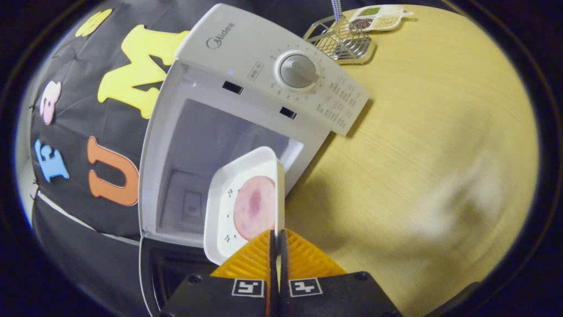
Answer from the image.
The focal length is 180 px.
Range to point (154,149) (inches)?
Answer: Looks like 6.3 in.
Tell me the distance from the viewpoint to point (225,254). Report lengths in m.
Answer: Close to 0.185 m.
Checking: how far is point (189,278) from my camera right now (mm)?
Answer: 56 mm from the camera.
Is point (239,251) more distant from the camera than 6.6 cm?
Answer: Yes.
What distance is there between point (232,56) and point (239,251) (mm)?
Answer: ~179 mm
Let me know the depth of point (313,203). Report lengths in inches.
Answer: 10.8 in from the camera.
